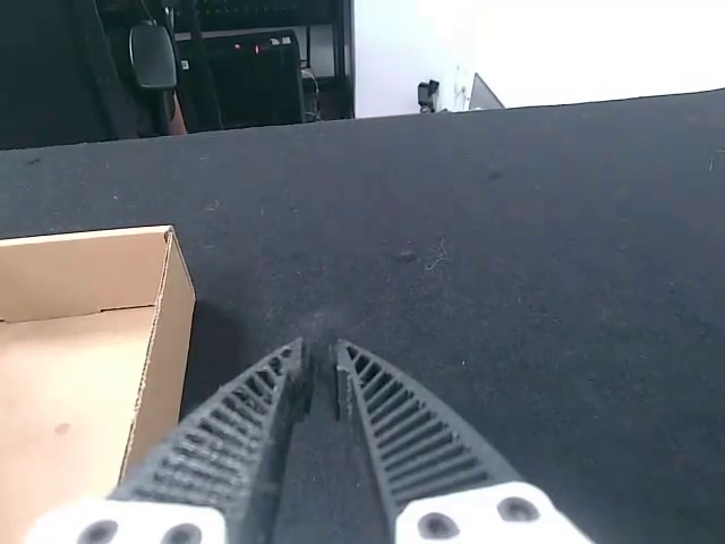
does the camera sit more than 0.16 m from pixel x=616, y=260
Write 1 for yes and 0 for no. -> 1
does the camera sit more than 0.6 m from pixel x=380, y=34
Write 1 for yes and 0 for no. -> 1
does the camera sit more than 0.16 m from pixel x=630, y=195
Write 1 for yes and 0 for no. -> 1
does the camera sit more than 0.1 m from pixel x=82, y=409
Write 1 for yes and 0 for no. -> 1
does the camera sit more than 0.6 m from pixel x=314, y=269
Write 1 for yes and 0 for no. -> 0
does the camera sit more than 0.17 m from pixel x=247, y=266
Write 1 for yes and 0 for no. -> 1
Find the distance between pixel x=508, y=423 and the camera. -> I'd estimate 0.223 m.
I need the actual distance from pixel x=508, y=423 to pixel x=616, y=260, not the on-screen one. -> About 0.124 m apart.
